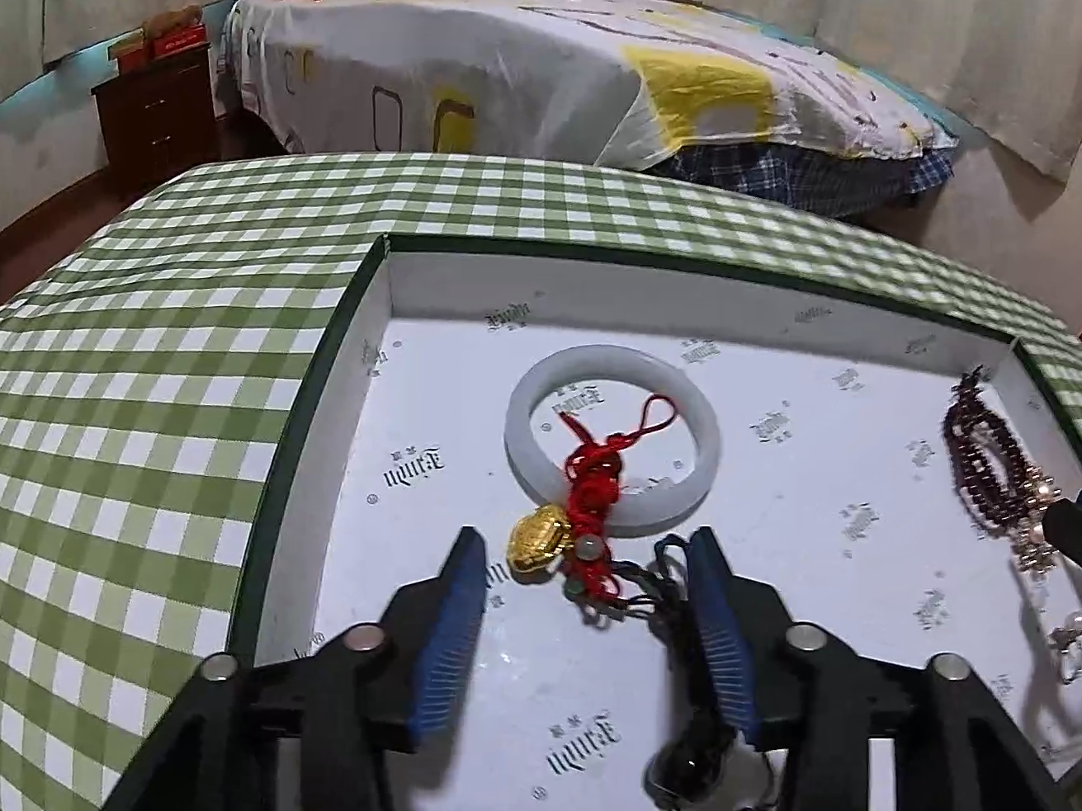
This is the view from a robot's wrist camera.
What width must the gripper clear to close on the gold pendant at (542, 537)? Answer in a sentence.
Answer:
The breadth of the gold pendant at (542, 537) is about 1.5 cm.
Give me the range from the camera to the green-rimmed tray at (314, 410). Answer in a sentence.
Answer:
The image puts the green-rimmed tray at (314, 410) at a depth of 12.0 cm.
the depth at the bed at (554, 73)? Answer in a sentence.
Answer:
The bed at (554, 73) has a depth from the camera of 37.0 cm.
What's the real length of the gold pendant at (542, 537), longest dimension? Answer in a sentence.
Answer:
The longest measurement of the gold pendant at (542, 537) is around 2.3 cm.
depth from camera for the gold pendant at (542, 537)
Answer in a sentence.
Answer:
The range from the camera to the gold pendant at (542, 537) is 12.9 cm.
